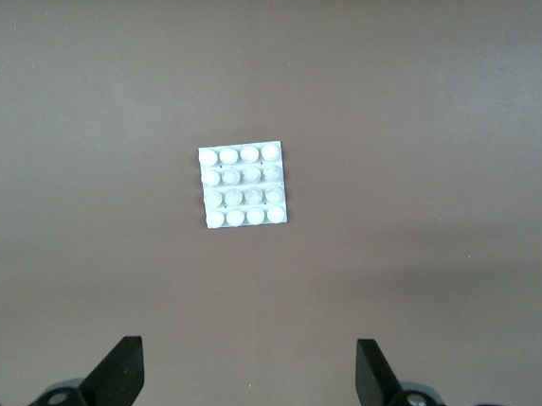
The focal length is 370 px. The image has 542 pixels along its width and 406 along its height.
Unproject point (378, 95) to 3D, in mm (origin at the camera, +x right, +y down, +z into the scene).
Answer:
(163, -163, 555)

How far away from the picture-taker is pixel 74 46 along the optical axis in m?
0.563

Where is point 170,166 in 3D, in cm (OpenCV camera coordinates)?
(-15.9, -5.8, 58.2)

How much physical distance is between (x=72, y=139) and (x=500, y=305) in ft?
2.431

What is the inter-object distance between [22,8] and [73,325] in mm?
506

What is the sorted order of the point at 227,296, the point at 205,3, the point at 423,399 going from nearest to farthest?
the point at 423,399, the point at 205,3, the point at 227,296

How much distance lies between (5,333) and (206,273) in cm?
37.0

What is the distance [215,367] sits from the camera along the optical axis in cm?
62.3

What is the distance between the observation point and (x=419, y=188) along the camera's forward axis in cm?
57.0

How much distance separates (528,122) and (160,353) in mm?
699

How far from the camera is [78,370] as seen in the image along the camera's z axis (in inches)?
24.93

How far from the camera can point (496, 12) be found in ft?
1.746

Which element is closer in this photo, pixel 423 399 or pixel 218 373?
pixel 423 399

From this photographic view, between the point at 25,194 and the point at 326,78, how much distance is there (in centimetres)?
51.4

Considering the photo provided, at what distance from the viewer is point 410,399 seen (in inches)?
3.97

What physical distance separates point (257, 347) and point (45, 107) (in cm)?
51.4

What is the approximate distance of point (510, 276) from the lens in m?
0.581

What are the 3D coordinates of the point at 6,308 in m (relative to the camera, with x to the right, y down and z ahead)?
(-0.452, 0.179, 0.622)

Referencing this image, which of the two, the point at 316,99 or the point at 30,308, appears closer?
the point at 316,99

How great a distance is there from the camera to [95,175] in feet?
1.929

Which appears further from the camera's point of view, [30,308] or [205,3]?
[30,308]

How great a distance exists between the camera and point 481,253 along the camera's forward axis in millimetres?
578

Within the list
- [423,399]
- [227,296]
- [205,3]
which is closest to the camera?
[423,399]
